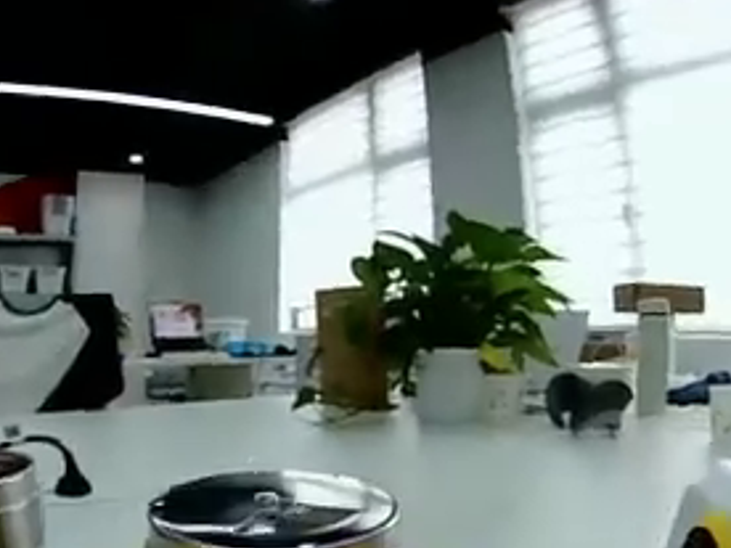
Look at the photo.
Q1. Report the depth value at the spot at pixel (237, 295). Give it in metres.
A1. 5.12

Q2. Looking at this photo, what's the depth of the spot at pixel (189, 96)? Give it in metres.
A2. 4.26

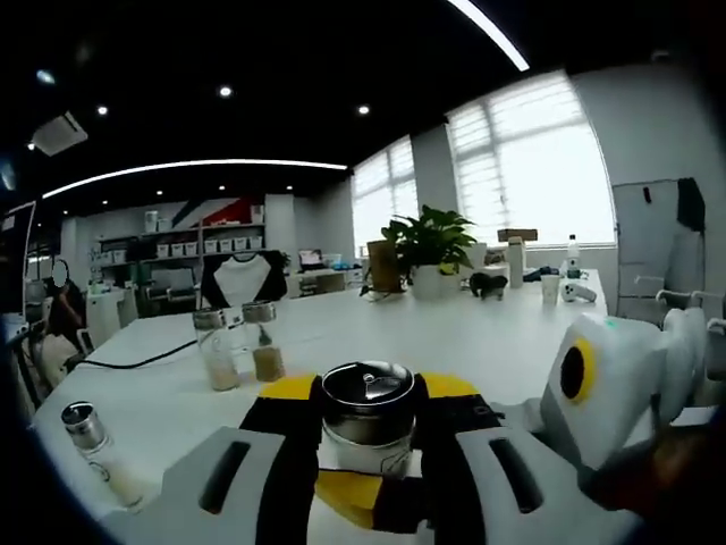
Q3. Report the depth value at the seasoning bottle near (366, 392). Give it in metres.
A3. 0.09

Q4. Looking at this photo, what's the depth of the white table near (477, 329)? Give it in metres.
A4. 0.49

